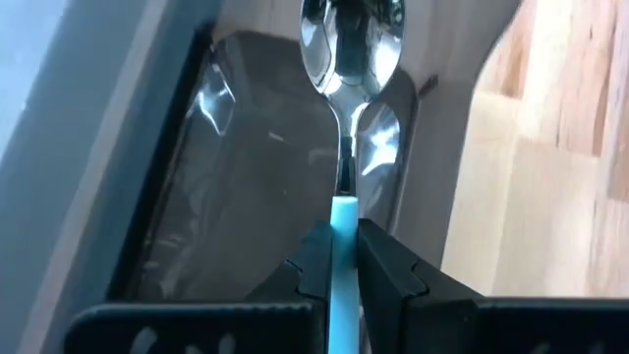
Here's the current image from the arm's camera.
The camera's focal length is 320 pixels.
1. What depth does the camera see the light blue handle at (343, 212) at? Reply in plain English.
The distance between the lens and the light blue handle at (343, 212) is 3.8 in.
2. What depth would a depth sensor at the camera report for the spot at pixel (199, 297)? Reply in plain English.
The spot at pixel (199, 297) sits 6.2 in from the camera.
3. Pick the farther one: the spot at pixel (375, 53) or the spot at pixel (533, 282). Reply in plain English.
For the spot at pixel (375, 53) versus the spot at pixel (533, 282), the deeper object is the spot at pixel (533, 282).
